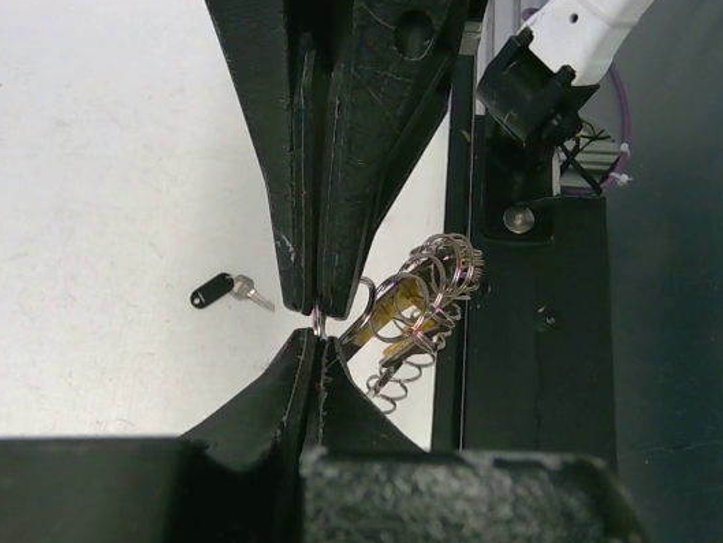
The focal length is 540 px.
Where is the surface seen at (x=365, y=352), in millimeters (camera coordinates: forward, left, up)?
(509, -3, -76)

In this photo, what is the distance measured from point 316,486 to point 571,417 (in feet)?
1.658

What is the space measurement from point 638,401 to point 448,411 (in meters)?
0.169

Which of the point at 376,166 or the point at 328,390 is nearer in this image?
the point at 328,390

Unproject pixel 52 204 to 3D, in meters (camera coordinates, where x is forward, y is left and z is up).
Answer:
(0.582, 0.346, 0.075)

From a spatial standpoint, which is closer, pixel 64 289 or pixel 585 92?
pixel 585 92

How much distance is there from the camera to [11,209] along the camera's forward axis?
1.908 feet

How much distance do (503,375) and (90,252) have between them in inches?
17.35

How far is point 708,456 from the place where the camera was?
0.472 metres

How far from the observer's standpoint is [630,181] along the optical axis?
22.14 inches

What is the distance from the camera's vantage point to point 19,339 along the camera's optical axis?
0.531 metres

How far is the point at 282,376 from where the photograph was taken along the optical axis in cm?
10.6

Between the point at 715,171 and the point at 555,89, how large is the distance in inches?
9.63

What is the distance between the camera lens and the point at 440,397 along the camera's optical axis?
49.8cm

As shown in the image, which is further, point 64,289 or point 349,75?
point 64,289

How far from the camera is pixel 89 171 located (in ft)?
1.948

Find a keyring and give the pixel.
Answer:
[223,287]

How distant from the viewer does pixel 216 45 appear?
0.646m
